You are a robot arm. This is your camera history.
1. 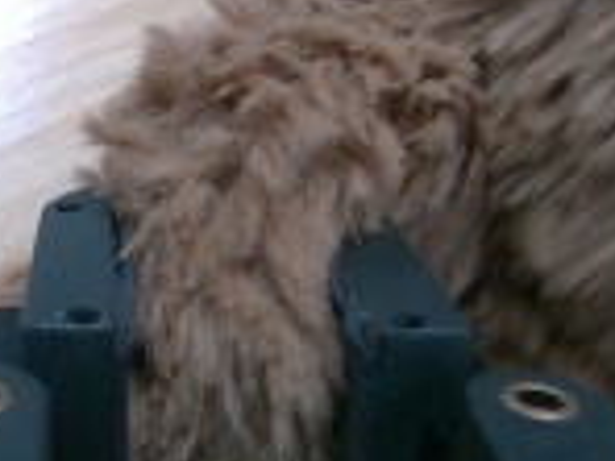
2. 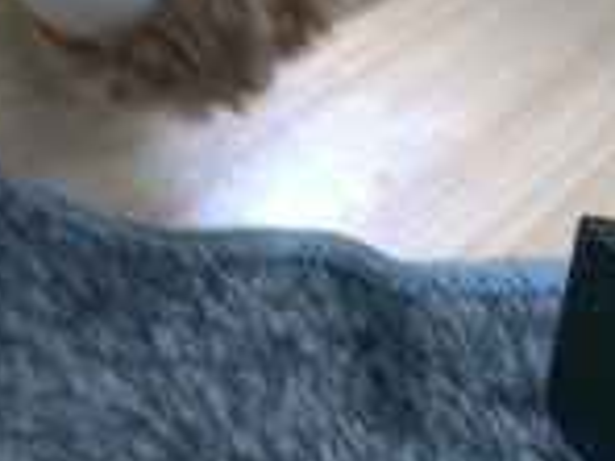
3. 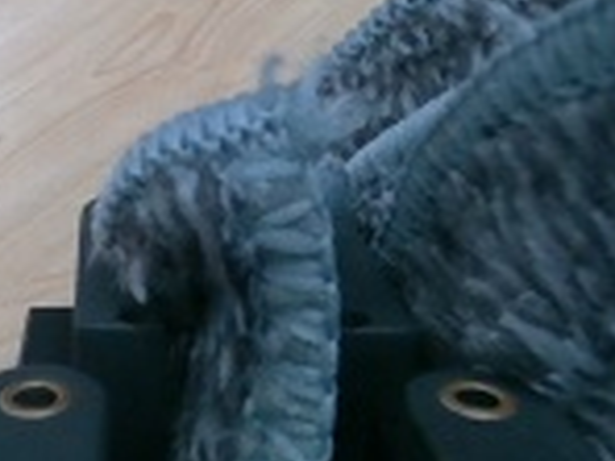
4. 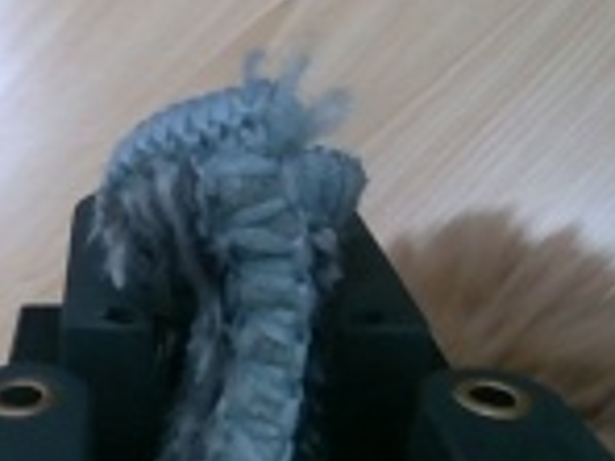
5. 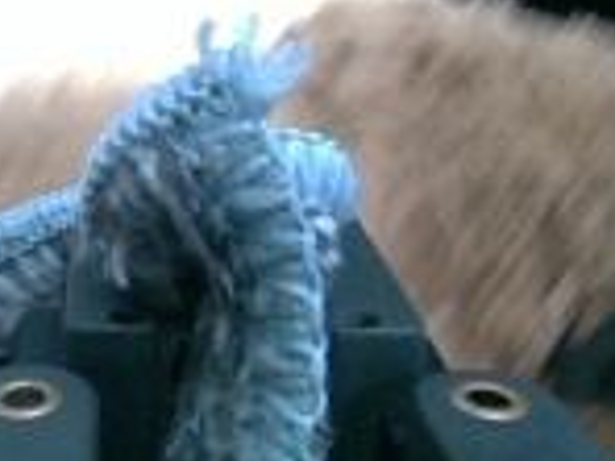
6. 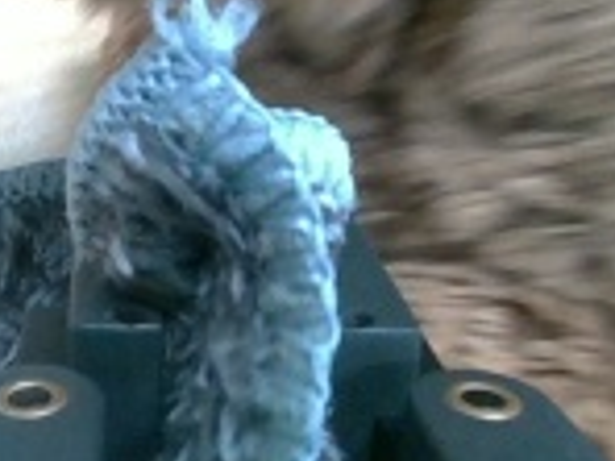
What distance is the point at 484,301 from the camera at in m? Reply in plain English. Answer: That's 0.147 metres.
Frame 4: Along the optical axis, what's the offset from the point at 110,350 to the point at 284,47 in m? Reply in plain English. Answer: The gap is 0.220 metres.
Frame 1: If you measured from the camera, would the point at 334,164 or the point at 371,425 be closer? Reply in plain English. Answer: Closer: the point at 371,425
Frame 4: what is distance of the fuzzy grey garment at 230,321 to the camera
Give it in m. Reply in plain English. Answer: Roughly 0.088 metres.
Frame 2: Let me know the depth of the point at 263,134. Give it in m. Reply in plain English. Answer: Looks like 0.187 metres.
